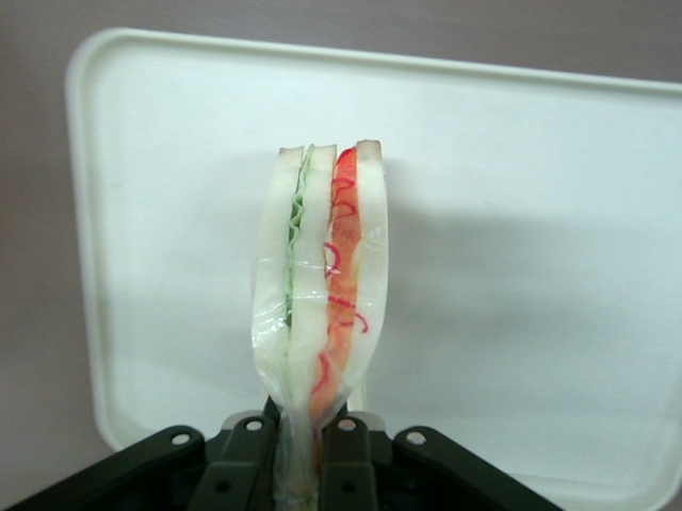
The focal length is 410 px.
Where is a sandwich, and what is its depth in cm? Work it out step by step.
Position in the image: (319, 287)
Opposite edges: (252, 321), (382, 328)
Span in pixels = sqrt((382 - 252)^2 + (328 - 321)^2) = 130 px
Physical span: about 4.1 cm
Distance from the camera = focal length * physical span / span in pixels = 410 * 4.1 / 130 = 12.9 cm
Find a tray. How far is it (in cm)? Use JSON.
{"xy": [533, 234], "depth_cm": 23.2}
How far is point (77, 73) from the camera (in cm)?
22.3
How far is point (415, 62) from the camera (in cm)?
20.9
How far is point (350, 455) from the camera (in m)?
0.102
